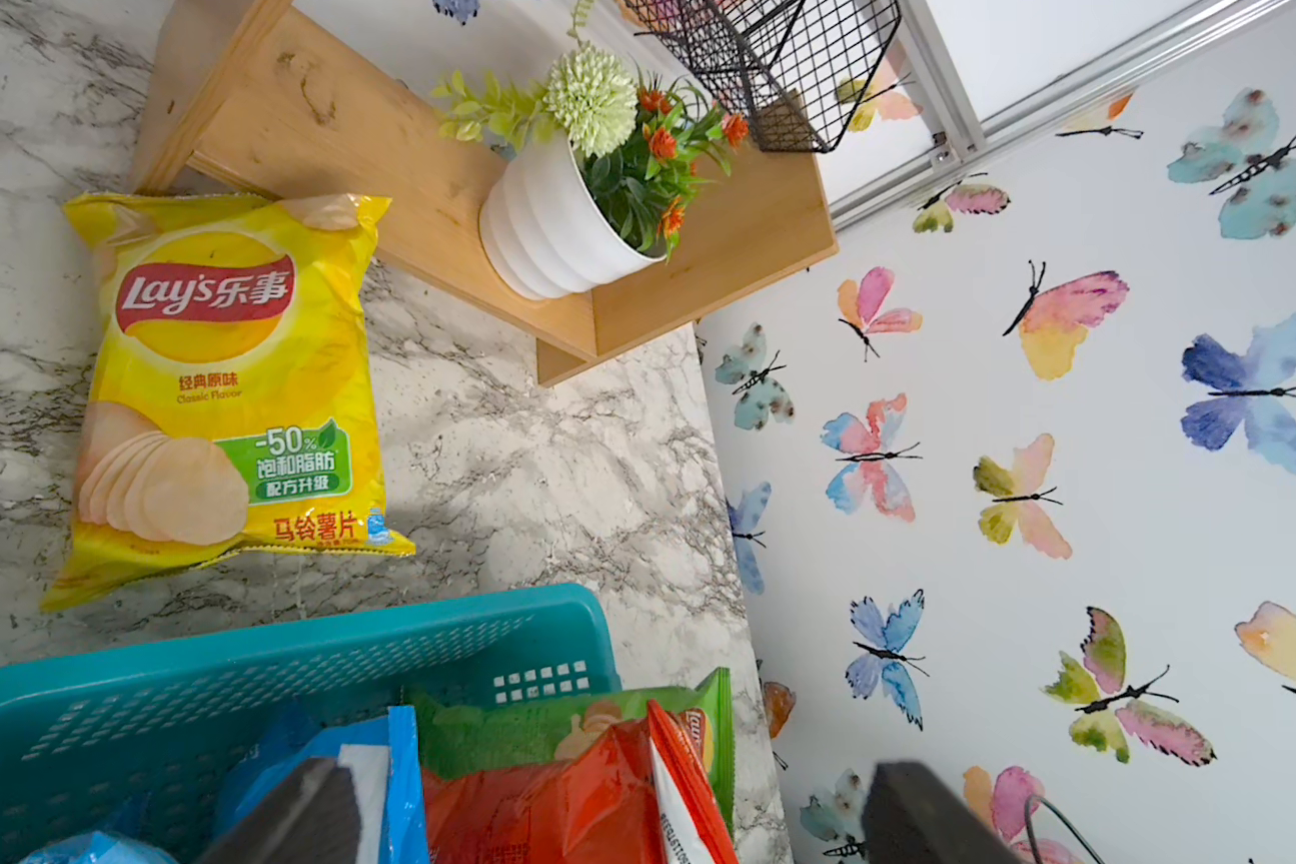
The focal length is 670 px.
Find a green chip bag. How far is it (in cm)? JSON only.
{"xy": [470, 741], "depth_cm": 39.3}
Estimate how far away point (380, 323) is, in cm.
52.7
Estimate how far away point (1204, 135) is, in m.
0.698
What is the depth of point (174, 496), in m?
0.311
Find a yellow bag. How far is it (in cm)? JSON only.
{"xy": [230, 437], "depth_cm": 32.1}
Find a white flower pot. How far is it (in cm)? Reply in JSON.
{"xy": [550, 240], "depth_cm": 48.5}
